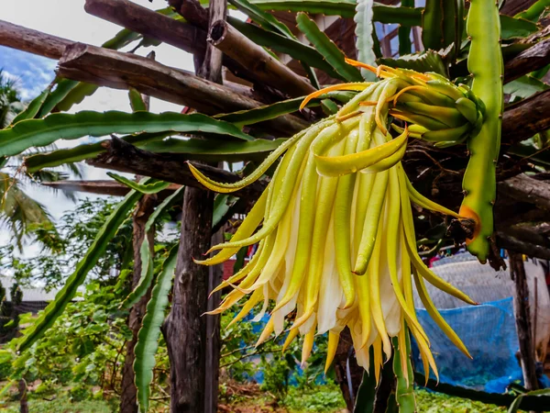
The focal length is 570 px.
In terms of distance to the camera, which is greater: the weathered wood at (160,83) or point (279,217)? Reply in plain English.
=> It's the weathered wood at (160,83).
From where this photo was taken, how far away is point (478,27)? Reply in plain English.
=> Maybe 87.8 cm.
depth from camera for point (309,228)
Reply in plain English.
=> It's about 72.3 cm away.
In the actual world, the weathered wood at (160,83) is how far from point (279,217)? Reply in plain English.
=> 58.3 cm
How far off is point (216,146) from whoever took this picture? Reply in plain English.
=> It's roughly 123.8 cm from the lens.
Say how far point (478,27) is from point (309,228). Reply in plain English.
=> Just about 43.7 cm.
